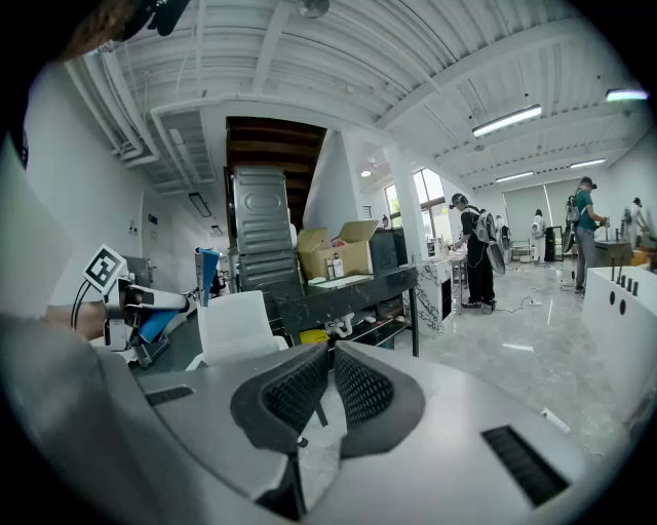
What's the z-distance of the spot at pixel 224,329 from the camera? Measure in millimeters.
Approximately 883 mm.
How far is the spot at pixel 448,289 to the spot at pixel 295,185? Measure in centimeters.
Approximately 266.0 cm.
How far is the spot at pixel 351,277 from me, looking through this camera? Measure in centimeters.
Approximately 127.9 cm.
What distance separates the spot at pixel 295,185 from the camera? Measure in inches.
Approximately 94.0 in.
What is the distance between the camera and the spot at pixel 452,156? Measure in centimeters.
Approximately 252.3 cm.
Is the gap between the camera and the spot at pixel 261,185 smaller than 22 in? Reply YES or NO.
NO.
